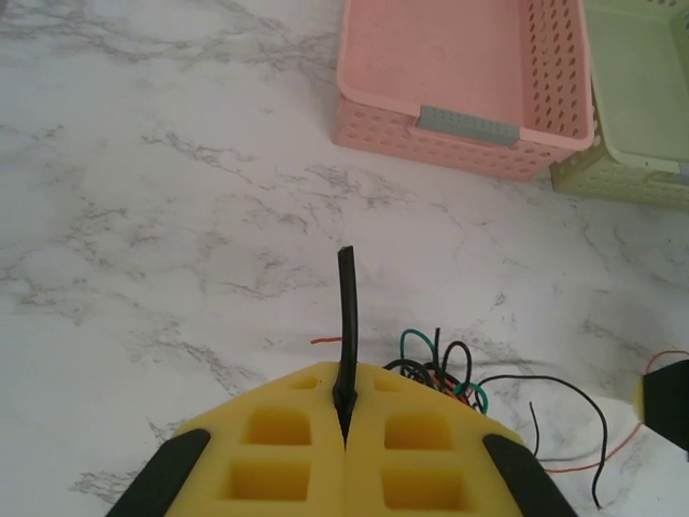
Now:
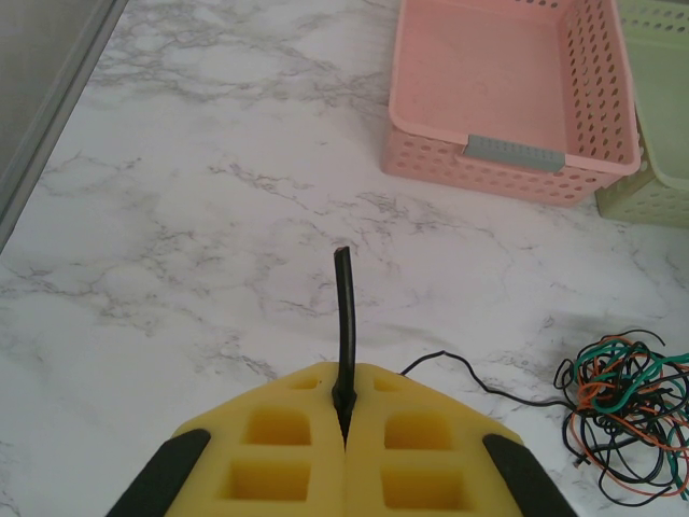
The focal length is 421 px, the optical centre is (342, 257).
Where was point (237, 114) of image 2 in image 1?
[173, 77]
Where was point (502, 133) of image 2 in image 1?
[458, 102]
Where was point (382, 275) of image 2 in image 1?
[332, 253]
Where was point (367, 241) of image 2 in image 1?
[316, 218]
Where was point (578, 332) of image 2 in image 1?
[528, 308]
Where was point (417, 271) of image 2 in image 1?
[368, 249]
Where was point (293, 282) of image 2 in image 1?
[237, 263]
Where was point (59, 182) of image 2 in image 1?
out of view
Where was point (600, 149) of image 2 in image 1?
[555, 121]
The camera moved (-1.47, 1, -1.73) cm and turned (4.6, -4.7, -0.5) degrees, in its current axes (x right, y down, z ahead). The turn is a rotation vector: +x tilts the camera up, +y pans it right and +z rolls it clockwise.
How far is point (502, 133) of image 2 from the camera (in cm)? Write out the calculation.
Same point in image 1: (458, 102)
Lens distortion: small
With the camera's turn undone = (458, 102) rotated by (-4.6, 4.7, 0.5) degrees = (494, 137)
Disparity in x = 494 − 502 = -8 px, too small to triangulate
Estimated depth ≈ 43.6 cm
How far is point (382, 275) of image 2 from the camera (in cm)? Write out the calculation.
Same point in image 1: (332, 253)
Lens distortion: small
With the camera's turn undone = (332, 253) rotated by (-4.6, 4.7, 0.5) degrees = (366, 287)
Disparity in x = 366 − 382 = -16 px
Pixels from centre = 366 − 342 = 24 px
Depth = (focal length × move right − pixels from centre × move ahead) ÷ disparity = (421 × (-1.47) − 24 × (-1.73)) ÷ (-16) = (-618.87 − (-41.52)) ÷ (-16) = -577.35 ÷ (-16) = 36.1 cm
